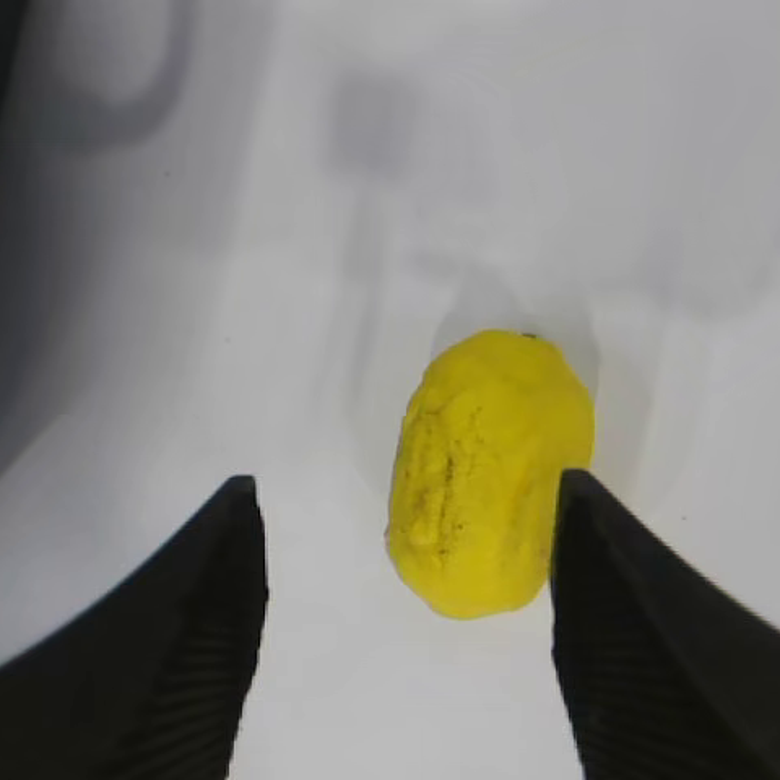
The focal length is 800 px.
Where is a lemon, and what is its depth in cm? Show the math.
Position in the image: (488, 472)
Edge pixels: (432, 610), (537, 336)
Size in the image = √((537 - 432)² + (610 - 336)²) = 293 px
True size ≈ 6.7 cm
Distance from the camera = focal length × true size / size in the image = 800 × 6.7 / 293 = 18.3 cm
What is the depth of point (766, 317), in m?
0.201
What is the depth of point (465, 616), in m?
0.182
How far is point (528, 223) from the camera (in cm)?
22.1
